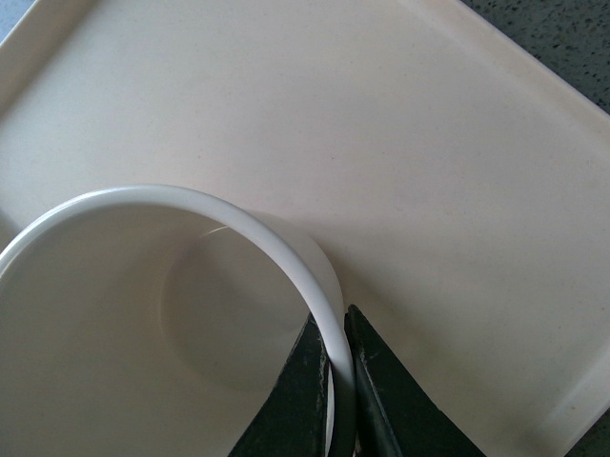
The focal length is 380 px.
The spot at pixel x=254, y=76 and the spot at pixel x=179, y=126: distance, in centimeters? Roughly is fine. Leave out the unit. 4
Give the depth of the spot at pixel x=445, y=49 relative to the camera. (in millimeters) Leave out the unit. 171
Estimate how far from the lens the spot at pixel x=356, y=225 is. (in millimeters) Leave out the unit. 169
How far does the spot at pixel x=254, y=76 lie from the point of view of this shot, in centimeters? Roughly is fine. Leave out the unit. 18
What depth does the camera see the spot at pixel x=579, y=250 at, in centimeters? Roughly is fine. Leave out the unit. 16
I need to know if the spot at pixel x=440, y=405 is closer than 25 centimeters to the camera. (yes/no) yes
